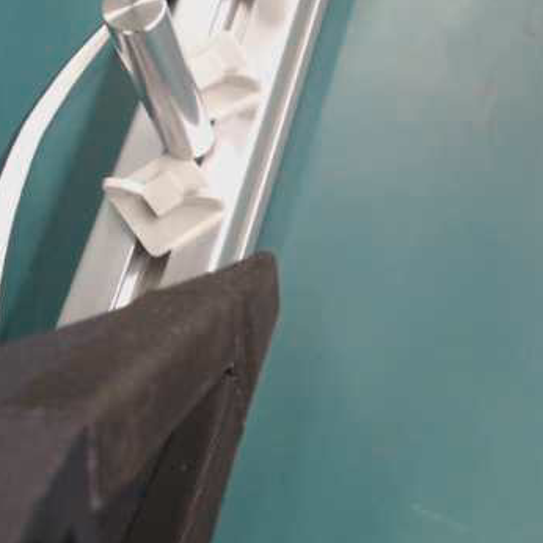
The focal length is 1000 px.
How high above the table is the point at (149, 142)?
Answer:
around 0.033m
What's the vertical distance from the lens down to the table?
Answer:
around 0.233m
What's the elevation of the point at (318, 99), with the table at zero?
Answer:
around 0.000m
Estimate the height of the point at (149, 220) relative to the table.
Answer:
around 0.035m
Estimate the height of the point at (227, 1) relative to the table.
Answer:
around 0.029m
